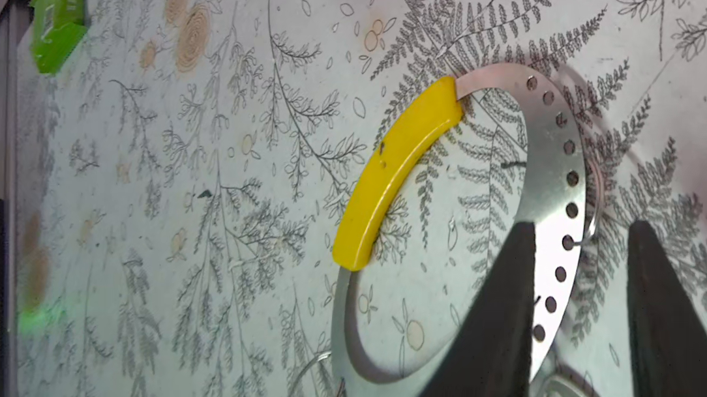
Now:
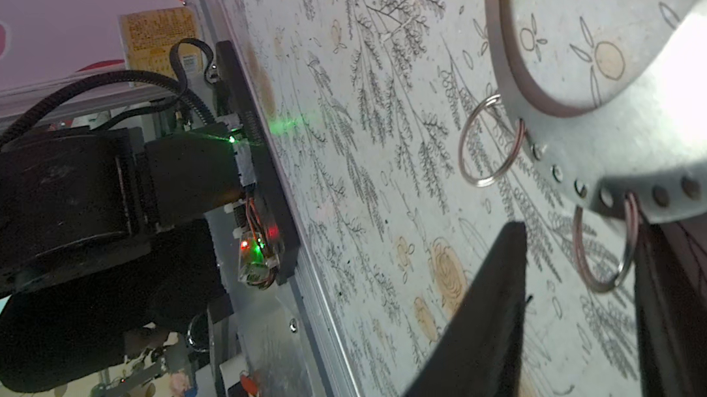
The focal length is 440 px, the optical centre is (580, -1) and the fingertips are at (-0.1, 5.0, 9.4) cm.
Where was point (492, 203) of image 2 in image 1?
out of view
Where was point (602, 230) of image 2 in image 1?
out of view
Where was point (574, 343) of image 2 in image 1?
out of view
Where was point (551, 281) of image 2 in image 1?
out of view
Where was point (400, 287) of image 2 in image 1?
out of view
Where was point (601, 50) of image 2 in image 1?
[411, 326]
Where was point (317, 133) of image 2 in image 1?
[100, 345]
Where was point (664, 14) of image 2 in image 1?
[451, 312]
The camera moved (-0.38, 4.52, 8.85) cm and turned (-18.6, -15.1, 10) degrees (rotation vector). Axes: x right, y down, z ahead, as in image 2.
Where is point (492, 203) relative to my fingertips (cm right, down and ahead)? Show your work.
Match in image 1: out of view, so can't triangulate
Estimated depth ≈ 13.9 cm
Right of the camera ≈ -2.8 cm
Down from the camera ≈ 6.1 cm
Offset = (right, down, depth) − fingertips = (-2.8, 6.1, 13.9) − (-0.1, 5.0, 9.4) = (-2.7, 1.1, 4.5) cm
Between the fingers? no
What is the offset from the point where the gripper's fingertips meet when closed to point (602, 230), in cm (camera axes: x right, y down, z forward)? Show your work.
Match in image 1: out of view, so can't triangulate
Estimated depth ≈ 10.7 cm
Right of the camera ≈ 0.5 cm
Down from the camera ≈ 5.3 cm
Offset = (right, down, depth) − fingertips = (0.5, 5.3, 10.7) − (-0.1, 5.0, 9.4) = (0.6, 0.3, 1.3) cm
Between the fingers? maybe
